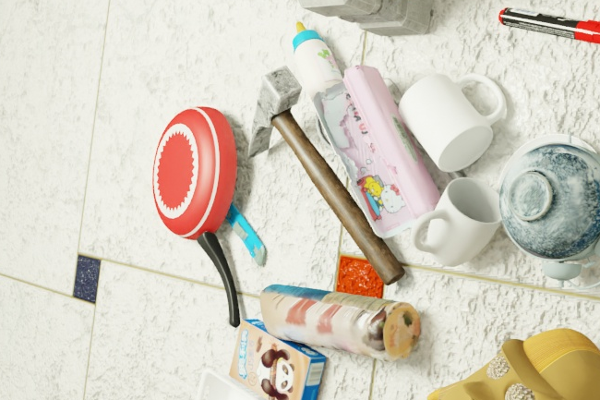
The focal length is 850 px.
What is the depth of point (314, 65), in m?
1.136
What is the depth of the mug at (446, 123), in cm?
98.5
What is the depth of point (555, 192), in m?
0.912
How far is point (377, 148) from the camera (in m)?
0.981
